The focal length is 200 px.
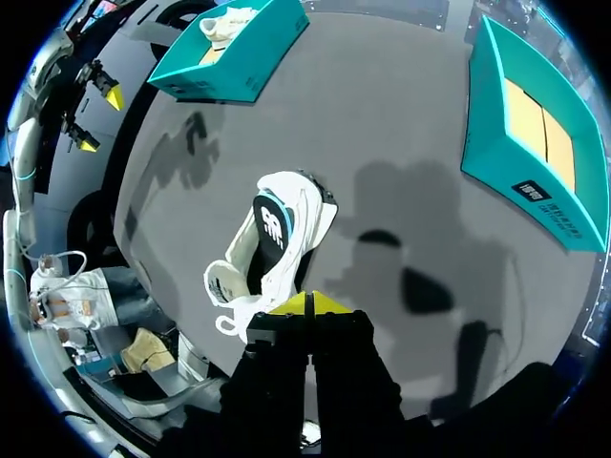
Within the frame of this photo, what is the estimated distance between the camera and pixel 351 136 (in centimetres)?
30.2

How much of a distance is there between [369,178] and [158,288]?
611mm

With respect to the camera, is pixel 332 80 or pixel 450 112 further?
pixel 332 80

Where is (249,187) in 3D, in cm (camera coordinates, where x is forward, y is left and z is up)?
(35.5, 11.0, 6.0)

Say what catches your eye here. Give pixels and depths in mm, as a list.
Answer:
- shoe (268, 241): 273 mm

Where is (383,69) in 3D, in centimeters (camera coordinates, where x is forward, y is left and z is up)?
(28.6, -13.9, 28.6)

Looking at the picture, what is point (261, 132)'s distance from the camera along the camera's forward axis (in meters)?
0.355

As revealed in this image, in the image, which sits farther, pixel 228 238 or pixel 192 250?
pixel 192 250

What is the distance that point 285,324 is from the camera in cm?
7.3

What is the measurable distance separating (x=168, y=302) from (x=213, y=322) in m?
0.186

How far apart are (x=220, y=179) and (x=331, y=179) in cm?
22.9

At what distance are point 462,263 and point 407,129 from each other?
228 millimetres

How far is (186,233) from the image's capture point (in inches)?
15.96

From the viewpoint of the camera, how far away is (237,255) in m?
0.241

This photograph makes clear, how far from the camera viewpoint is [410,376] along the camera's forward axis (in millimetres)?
247

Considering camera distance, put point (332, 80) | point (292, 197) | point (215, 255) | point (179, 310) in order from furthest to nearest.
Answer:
point (179, 310) → point (215, 255) → point (332, 80) → point (292, 197)

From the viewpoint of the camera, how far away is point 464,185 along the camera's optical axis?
0.243 metres

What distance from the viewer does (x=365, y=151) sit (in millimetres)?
295
